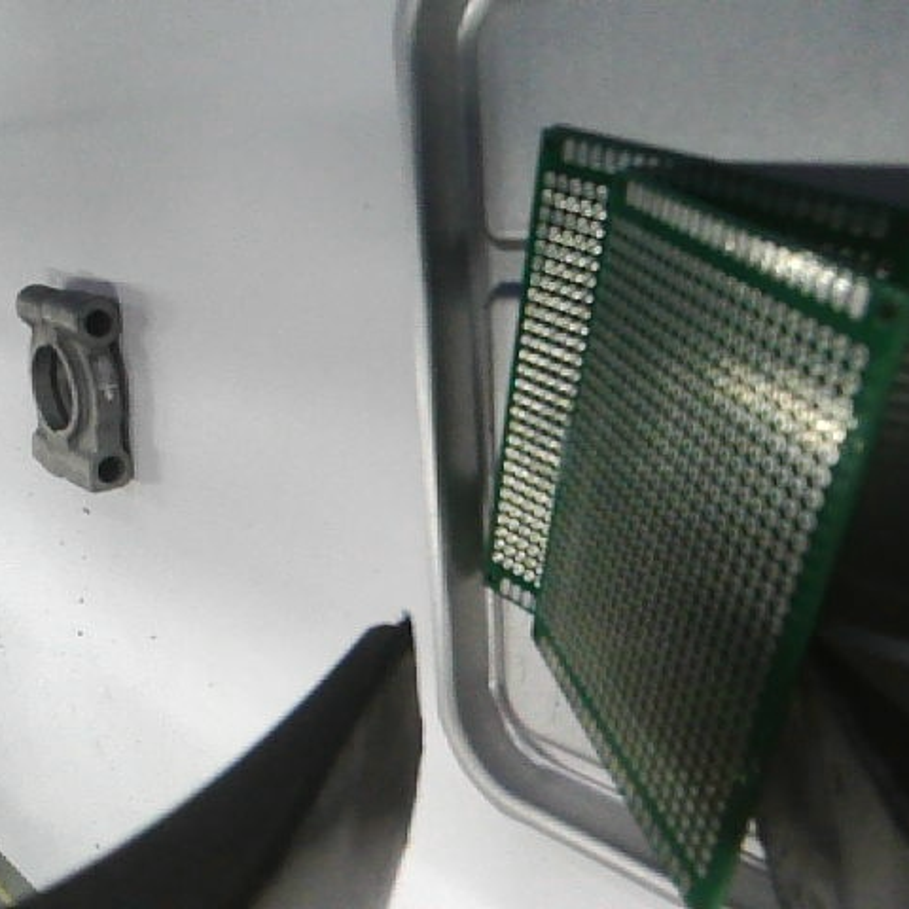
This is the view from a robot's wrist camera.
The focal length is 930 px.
required lateral move for the grey clamp block ... Left.
TCP advance needed to reach the grey clamp block ... 140 mm.
